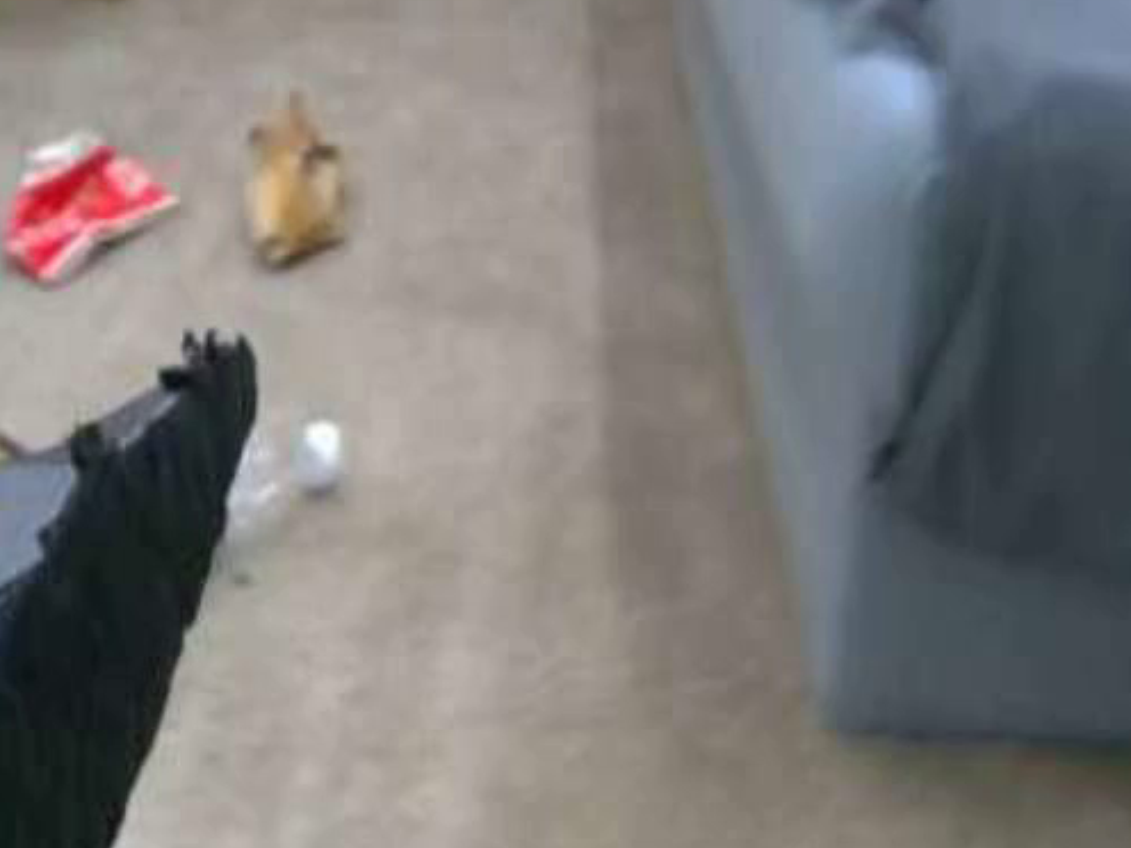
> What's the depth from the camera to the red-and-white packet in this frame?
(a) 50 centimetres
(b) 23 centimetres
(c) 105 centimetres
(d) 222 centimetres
(c) 105 centimetres
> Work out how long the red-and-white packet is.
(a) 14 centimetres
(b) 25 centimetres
(a) 14 centimetres
